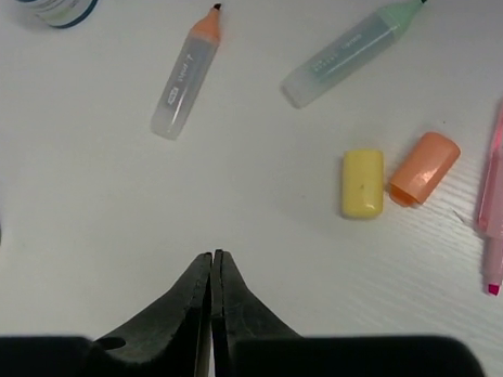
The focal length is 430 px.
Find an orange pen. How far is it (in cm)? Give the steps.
Location: (184, 83)
Edges: (162, 136), (218, 3)
Size in the image = sqrt((218 - 162)^2 + (136 - 3)^2) = 144 px
Physical size ≈ 10.5 cm
Distance = focal length * physical size / size in the image = 430 * 10.5 / 144 = 31.4 cm
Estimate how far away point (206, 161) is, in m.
0.305
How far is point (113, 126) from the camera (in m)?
0.332
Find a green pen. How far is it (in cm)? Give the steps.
Location: (386, 24)
Edges: (347, 33), (367, 61)
Size in the image = sqrt((367 - 347)^2 + (61 - 33)^2) = 34 px
Physical size ≈ 2.3 cm
Distance = focal length * physical size / size in the image = 430 * 2.3 / 34 = 29.1 cm
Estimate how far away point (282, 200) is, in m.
0.285
